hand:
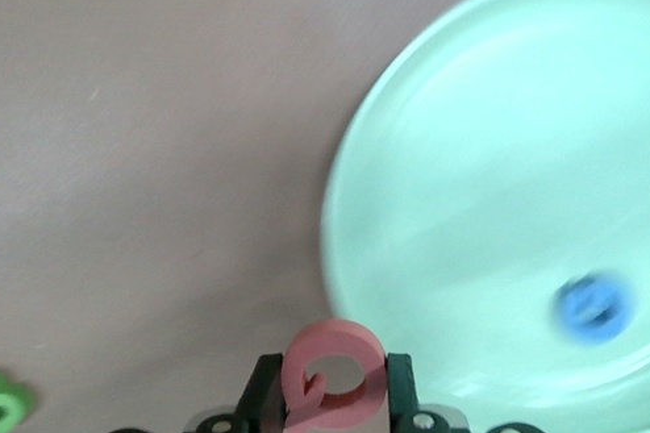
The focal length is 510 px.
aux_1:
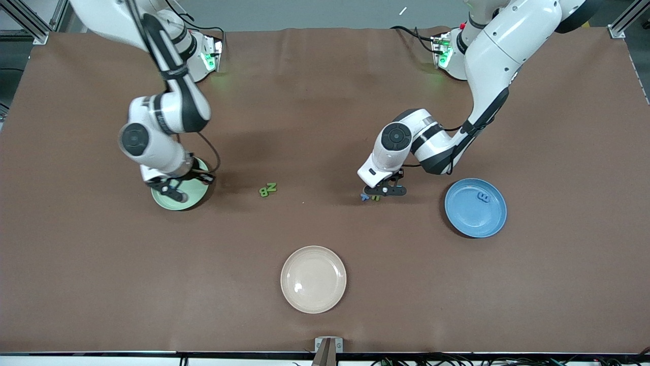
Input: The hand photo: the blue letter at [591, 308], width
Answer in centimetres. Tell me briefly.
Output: roughly 3.4 cm
